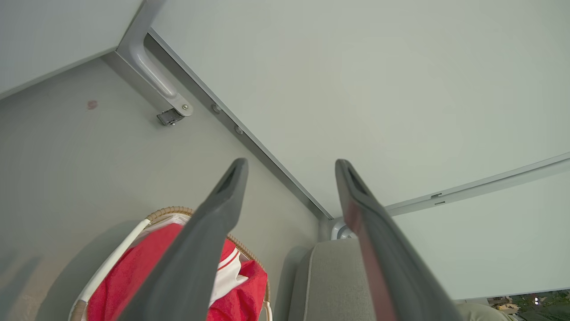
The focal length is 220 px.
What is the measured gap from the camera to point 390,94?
0.547 meters

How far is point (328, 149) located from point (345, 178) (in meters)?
0.619

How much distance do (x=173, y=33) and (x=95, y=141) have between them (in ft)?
1.053

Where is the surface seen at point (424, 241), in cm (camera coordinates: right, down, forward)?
(60.6, 38.7, 92.7)

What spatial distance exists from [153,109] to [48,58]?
0.825ft

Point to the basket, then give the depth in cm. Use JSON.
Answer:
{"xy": [172, 211], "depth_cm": 35.0}

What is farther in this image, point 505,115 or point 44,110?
point 505,115

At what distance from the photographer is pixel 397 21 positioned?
44.3 centimetres

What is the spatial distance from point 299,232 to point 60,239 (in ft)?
2.225

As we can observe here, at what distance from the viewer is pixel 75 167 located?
0.385m

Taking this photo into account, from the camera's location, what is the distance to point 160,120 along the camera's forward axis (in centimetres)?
50.8

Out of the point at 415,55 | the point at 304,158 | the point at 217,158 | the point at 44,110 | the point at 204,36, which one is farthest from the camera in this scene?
the point at 304,158

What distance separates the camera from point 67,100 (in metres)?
0.412

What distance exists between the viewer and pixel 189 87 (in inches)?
26.85

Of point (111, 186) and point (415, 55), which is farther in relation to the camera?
point (415, 55)

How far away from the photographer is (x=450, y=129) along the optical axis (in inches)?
22.70

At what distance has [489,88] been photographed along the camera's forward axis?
1.601 ft

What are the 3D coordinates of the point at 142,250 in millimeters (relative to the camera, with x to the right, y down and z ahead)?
(-209, 143, 308)
